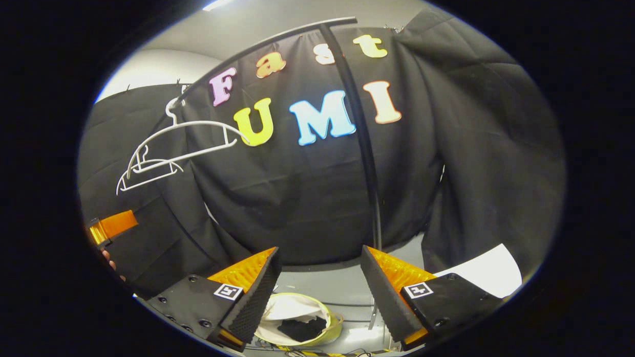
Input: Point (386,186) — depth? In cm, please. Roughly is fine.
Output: 93 cm.
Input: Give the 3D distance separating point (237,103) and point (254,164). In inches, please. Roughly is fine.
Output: 22 in.
